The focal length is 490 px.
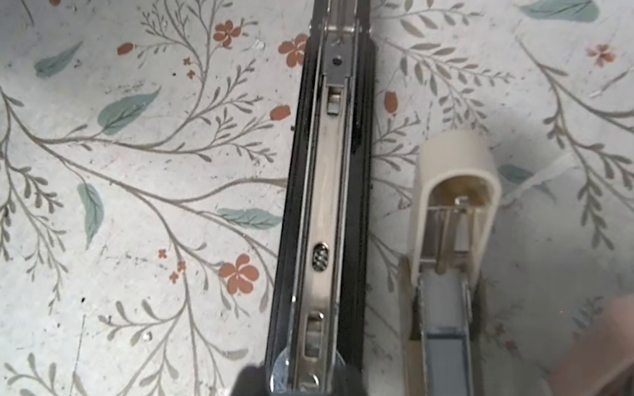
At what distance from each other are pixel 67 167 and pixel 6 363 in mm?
77

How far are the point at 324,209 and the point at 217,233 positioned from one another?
5.2 cm

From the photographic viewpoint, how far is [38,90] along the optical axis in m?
0.226

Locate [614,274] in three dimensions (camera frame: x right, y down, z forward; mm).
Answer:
(113, 26, 197)

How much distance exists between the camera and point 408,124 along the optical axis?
21.1 centimetres

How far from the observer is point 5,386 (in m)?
0.206

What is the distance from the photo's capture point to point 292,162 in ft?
0.627

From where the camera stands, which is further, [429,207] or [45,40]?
[45,40]

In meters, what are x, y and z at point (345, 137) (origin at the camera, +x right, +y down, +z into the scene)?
(0.011, -0.023, 0.189)

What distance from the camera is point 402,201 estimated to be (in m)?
0.207

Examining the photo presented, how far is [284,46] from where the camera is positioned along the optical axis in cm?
22.1

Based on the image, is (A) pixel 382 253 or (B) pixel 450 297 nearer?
(B) pixel 450 297

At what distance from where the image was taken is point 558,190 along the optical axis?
203 millimetres

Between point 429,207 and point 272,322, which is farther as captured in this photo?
point 272,322

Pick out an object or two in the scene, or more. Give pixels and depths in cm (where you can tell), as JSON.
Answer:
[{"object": "small cream stapler", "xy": [449, 294], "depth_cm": 18.0}, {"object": "pink stapler", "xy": [624, 385]}, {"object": "long black stapler", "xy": [339, 146], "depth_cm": 18.9}]

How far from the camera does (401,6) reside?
220 mm

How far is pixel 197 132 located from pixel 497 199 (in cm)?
13.2

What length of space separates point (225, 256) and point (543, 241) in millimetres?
127
